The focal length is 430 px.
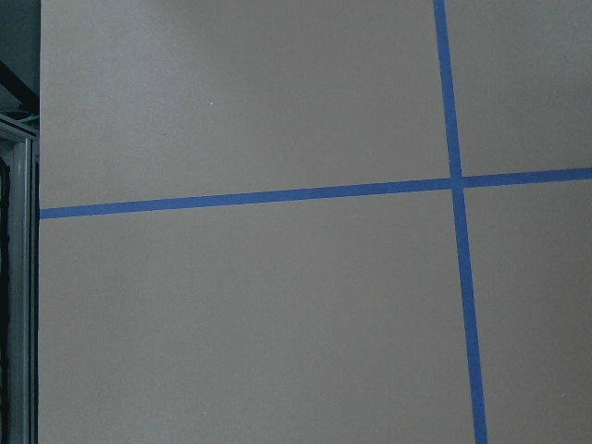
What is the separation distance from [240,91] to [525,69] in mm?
257

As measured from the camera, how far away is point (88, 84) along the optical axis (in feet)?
1.399

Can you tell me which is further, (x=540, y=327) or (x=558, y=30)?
(x=558, y=30)

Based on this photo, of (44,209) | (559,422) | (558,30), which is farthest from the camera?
(44,209)

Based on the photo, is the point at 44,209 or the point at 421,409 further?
the point at 44,209

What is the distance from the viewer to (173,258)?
0.397 metres

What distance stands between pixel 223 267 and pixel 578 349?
0.307m

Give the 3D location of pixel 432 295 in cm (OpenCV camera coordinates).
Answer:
(11.6, 6.1, 36.8)

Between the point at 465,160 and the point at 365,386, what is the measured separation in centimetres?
21.4

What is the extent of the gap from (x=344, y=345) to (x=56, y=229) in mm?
292

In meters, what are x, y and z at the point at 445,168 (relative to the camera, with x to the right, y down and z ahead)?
(0.131, -0.049, 0.378)

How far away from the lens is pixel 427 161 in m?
0.380

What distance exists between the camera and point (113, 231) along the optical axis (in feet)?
1.333

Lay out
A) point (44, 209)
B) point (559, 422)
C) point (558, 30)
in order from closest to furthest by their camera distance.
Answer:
point (559, 422)
point (558, 30)
point (44, 209)

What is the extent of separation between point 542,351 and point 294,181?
25.3 cm

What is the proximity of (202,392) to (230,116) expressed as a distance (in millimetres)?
254

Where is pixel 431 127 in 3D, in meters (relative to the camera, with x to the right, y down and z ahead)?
(0.120, -0.087, 0.383)

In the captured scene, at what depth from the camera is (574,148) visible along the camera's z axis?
367mm

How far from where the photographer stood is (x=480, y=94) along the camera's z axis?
1.251 ft

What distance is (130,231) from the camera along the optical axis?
1.327 ft

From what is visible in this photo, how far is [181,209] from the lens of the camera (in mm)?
401

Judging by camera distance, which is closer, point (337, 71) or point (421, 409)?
point (421, 409)

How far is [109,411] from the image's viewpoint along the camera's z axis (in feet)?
1.276
